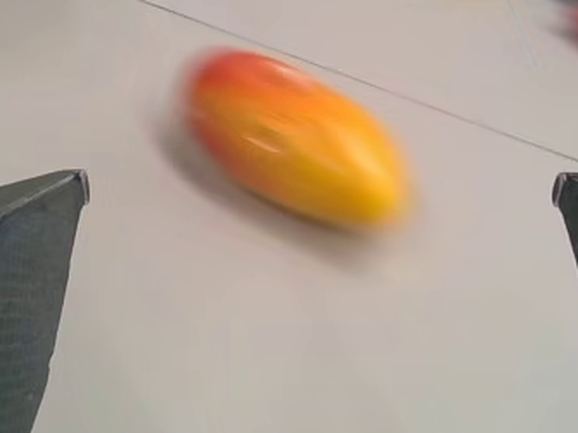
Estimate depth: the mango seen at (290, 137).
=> 0.251 m
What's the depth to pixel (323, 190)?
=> 0.253 m
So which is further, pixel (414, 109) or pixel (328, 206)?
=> pixel (414, 109)
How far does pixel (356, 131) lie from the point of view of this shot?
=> 0.254 m
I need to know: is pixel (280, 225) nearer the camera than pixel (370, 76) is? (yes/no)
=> yes
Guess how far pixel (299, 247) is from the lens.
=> 0.271 m
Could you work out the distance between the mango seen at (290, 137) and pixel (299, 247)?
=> 0.046 m
